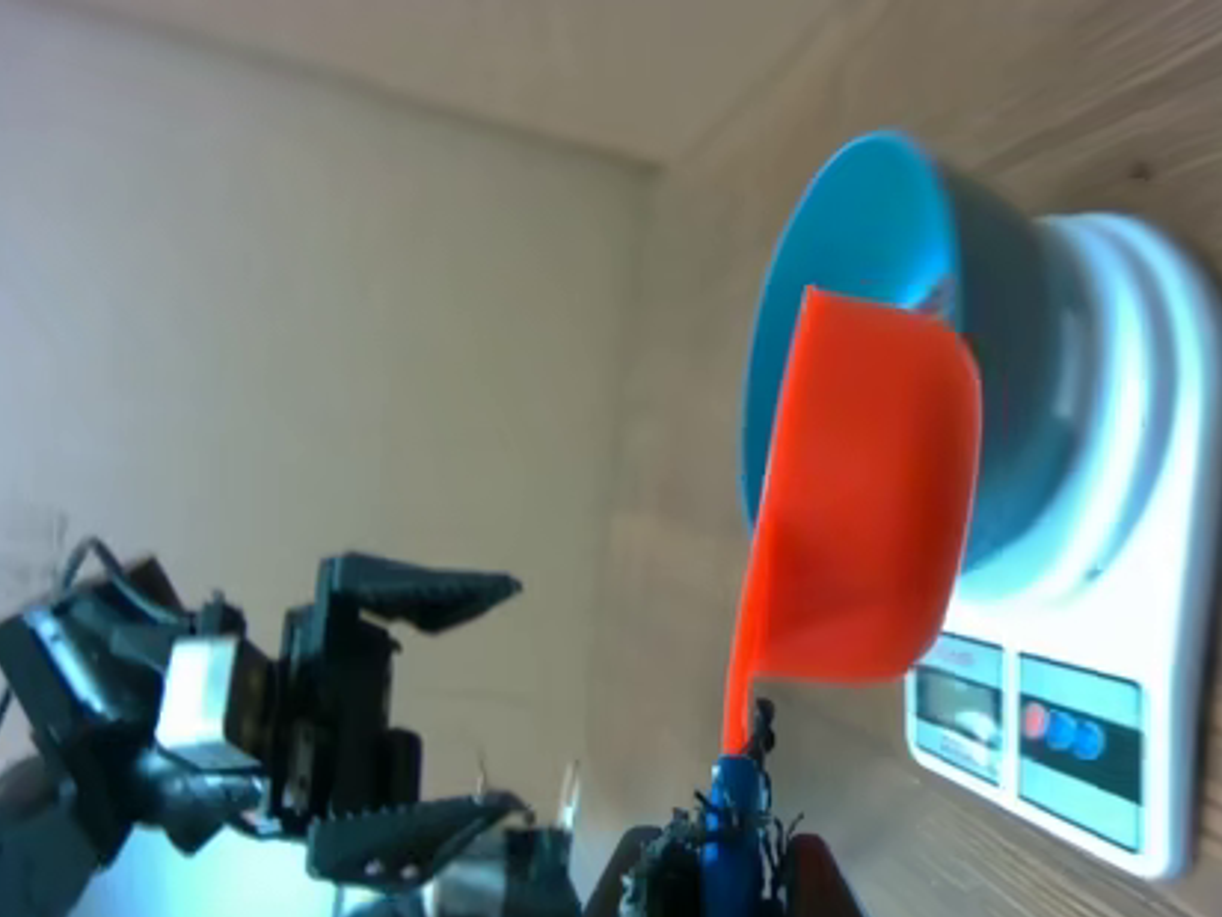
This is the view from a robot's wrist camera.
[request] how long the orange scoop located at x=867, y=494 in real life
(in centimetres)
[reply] 5.6 cm
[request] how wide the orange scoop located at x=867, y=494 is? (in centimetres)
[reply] 2.9 cm
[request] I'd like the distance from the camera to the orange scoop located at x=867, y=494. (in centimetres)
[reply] 13.5 cm
